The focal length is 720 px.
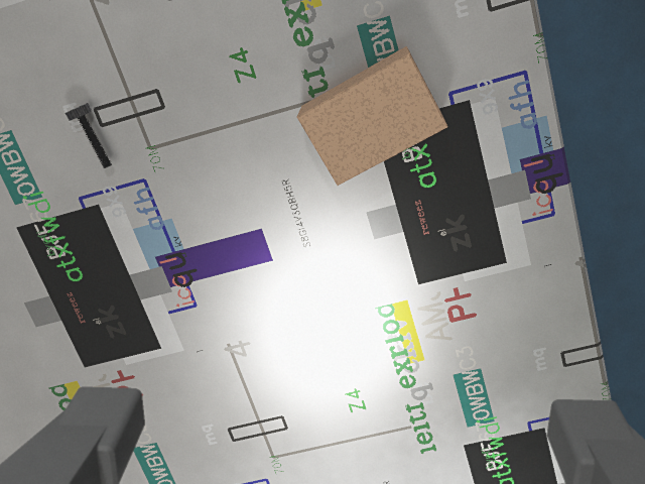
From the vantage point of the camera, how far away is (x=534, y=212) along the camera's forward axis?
0.441 m

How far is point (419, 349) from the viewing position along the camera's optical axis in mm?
481

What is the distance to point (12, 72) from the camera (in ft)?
1.408

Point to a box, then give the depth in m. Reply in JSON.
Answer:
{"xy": [371, 116], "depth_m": 0.392}

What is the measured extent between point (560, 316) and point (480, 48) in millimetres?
181

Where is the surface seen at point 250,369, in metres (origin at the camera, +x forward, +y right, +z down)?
(0.495, -0.049, 0.088)

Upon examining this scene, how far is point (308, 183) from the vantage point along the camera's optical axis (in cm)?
44.3

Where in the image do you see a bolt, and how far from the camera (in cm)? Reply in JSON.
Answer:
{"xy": [89, 131], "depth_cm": 43.0}

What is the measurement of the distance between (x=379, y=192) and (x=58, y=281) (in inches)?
8.64

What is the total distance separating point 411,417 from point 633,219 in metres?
0.969

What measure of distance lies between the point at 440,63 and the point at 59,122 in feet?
0.755

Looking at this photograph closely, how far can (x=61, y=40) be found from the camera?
421 mm

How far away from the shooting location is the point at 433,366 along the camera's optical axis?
486 mm

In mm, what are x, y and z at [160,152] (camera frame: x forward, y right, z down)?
(442, -99, -54)

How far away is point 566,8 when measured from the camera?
1.183m

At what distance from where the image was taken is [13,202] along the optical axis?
46.0 cm
